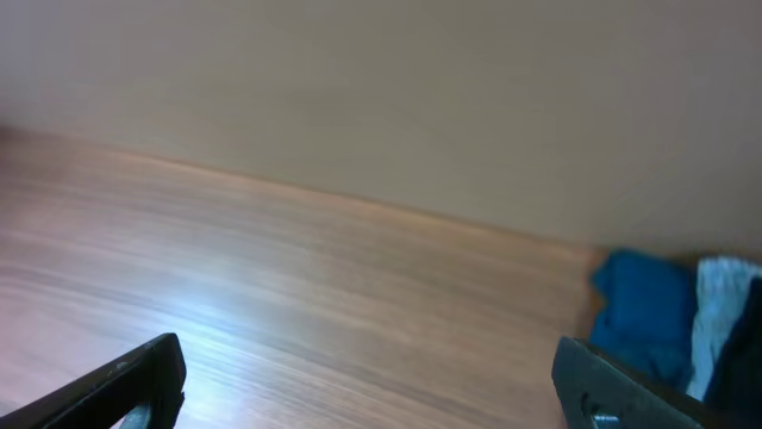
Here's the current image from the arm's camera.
- If the camera panned left, would the blue garment @ (644, 322)'s distance from the centre of the view grow?
= yes
- Which way must the camera pan, right or left, for the dark fabric @ (734, 392) to leave the frame without ever passing the middle?
= left
- Which side edge, left or right, could the dark fabric @ (734, 392) reach only after the longer sideways trip?
= left
- To spot the blue garment @ (644, 322) near the beginning of an edge-to-edge sweep of the photo, should the sweep begin at the right or left edge?
= right
